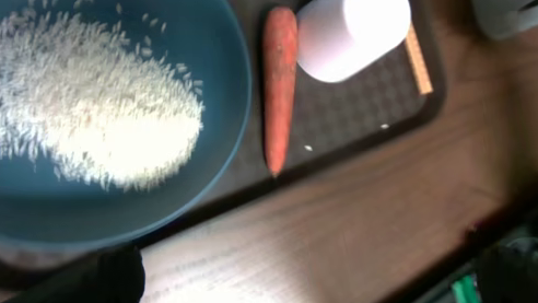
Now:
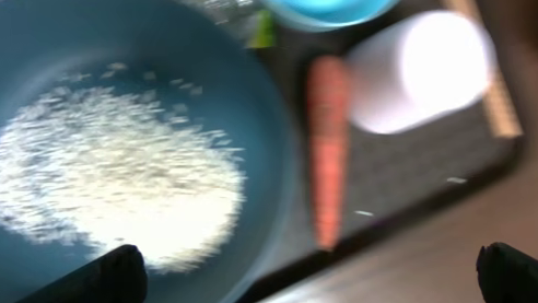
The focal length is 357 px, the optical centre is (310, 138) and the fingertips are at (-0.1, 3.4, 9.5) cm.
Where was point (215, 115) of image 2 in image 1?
[180, 50]
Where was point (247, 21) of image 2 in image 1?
out of view
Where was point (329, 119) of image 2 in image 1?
[282, 60]
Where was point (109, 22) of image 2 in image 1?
out of view
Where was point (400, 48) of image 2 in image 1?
out of view
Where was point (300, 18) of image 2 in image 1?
out of view
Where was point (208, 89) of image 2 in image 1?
[173, 25]
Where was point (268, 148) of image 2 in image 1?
[228, 77]
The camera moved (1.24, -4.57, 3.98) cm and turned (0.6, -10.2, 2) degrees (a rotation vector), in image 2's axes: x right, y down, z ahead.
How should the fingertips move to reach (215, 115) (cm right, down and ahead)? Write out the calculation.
Match in image 1: (180, 50)
Lens distortion: small
With the camera's turn undone = (180, 50) rotated by (-0.6, 10.2, -2) degrees = (246, 61)
Disparity in y = 61 - 115 = -54 px
Pixels from centre = 61 - 138 = -77 px
Depth = (focal length * move down - pixels from centre * move ahead) / disparity = (357 * (-4.57) - (-77) * 3.98) / (-54) = (-1631.49 - (-306.46)) / (-54) = -1325.03 / (-54) = 24.5 cm
Right of the camera = (x - centre x) * depth / focal length = (215 - 310) * 24.5 / 357 = -6.5 cm
Down from the camera = (y - centre y) * depth / focal length = (115 - 138) * 24.5 / 357 = -1.6 cm
Offset = (right, down, depth) - fingertips = (-6.5, -1.6, 24.5) - (-0.1, 3.4, 9.5) = (-6.4, -5.0, 15.0) cm
Between the fingers? no
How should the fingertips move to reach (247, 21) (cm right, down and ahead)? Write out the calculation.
Match in image 1: out of view, so can't triangulate
Estimated depth ~ 24.7 cm
Right of the camera = (x - centre x) * depth / focal length = (247 - 310) * 24.7 / 357 = -4.4 cm
Down from the camera = (y - centre y) * depth / focal length = (21 - 138) * 24.7 / 357 = -8.1 cm
Offset = (right, down, depth) - fingertips = (-4.4, -8.1, 24.7) - (-0.1, 3.4, 9.5) = (-4.3, -11.5, 15.2) cm
Between the fingers? no
